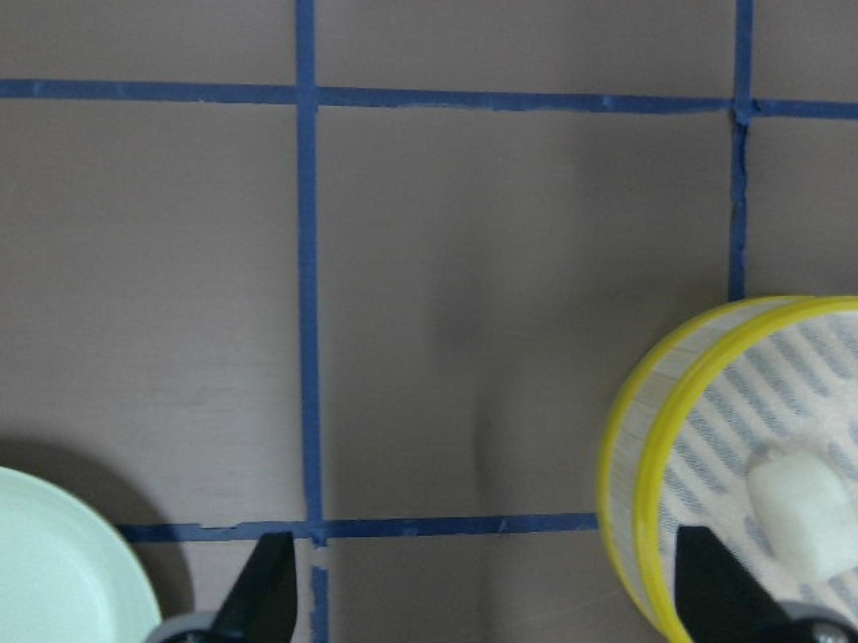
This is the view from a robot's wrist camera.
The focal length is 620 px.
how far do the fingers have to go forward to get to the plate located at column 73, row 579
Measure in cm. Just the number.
16.6

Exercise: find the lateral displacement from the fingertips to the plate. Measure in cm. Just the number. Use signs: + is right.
-21.0

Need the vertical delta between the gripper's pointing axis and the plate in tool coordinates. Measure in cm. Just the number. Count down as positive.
+10.2

